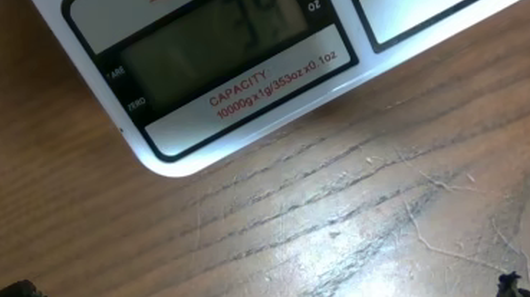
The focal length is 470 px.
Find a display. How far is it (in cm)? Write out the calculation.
Pixel: (201, 48)
Edges: (197, 8), (233, 72)
Apparent size = sqrt((233 - 197)^2 + (72 - 8)^2) = 73 px
Real size ≈ 2.1 cm
Distance from the camera = focal length * real size / apparent size = 470 * 2.1 / 73 = 13.5 cm
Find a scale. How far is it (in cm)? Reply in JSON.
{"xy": [230, 2], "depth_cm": 13.2}
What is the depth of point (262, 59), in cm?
13.8
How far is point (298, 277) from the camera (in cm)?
17.4
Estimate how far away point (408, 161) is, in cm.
16.6
